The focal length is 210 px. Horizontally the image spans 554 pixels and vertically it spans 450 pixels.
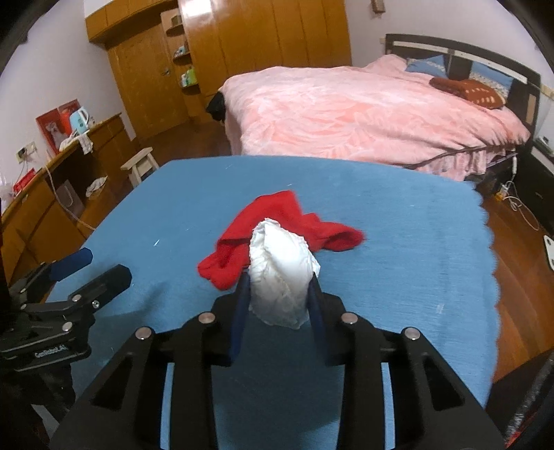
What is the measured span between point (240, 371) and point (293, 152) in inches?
14.57

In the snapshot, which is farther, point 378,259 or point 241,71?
point 241,71

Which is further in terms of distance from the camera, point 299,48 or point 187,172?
point 299,48

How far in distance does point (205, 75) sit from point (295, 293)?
2992mm

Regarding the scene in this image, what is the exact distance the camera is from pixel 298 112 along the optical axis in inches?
17.53

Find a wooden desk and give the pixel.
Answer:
(52, 194)

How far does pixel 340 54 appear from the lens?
2299mm

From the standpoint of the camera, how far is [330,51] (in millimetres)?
2256

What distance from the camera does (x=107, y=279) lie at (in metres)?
0.103

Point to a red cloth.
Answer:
[277,215]

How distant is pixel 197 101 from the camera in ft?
8.091

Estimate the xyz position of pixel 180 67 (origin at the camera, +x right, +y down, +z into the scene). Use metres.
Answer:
(-1.337, -2.200, 2.063)

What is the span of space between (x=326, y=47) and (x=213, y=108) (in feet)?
7.316

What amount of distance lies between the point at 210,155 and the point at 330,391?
1869mm

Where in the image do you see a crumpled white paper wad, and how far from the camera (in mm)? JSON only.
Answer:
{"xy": [282, 273], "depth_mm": 108}

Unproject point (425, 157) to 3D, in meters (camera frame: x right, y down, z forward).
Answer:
(0.395, -0.188, 0.448)

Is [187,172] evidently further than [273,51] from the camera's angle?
No

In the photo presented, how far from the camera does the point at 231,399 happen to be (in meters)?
0.110

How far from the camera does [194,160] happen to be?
1.279ft

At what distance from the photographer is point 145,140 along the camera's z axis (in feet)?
9.312
